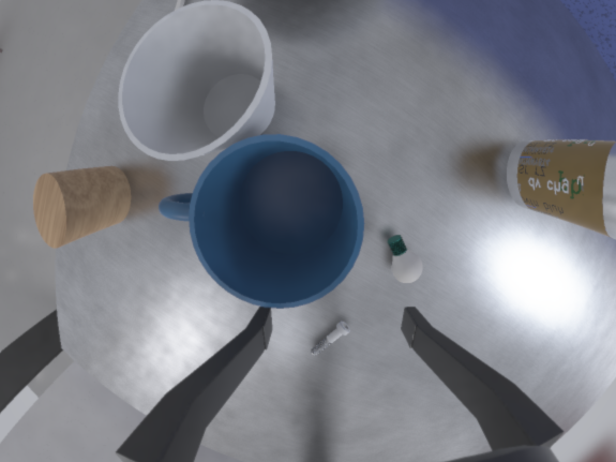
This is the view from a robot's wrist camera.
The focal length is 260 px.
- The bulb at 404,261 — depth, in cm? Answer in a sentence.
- The bulb at 404,261 has a depth from the camera of 17.6 cm.
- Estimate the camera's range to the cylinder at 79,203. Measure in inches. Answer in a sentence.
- Along the camera's viewing axis, the cylinder at 79,203 is 5.2 in out.
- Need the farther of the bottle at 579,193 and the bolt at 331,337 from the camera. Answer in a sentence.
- Seen from the camera, of the bottle at 579,193 and the bolt at 331,337 the further one is the bolt.
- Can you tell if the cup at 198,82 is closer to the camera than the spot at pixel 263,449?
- Yep.
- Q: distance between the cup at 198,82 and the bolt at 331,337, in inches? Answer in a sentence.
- The distance from the cup at 198,82 to the bolt at 331,337 is 9.0 in.
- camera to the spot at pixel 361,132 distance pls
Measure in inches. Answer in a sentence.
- Along the camera's viewing axis, the spot at pixel 361,132 is 6.9 in out.
